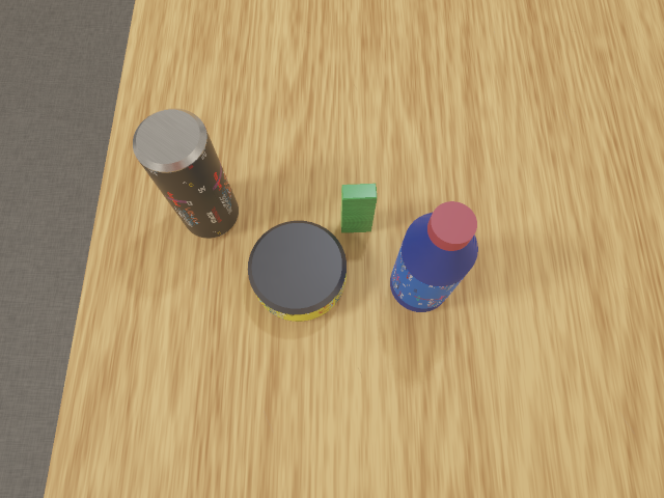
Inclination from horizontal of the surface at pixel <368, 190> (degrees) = 0
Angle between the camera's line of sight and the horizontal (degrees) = 70
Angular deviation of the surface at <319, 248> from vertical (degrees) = 90
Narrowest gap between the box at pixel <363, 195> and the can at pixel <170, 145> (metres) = 0.10
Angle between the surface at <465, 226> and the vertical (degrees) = 90
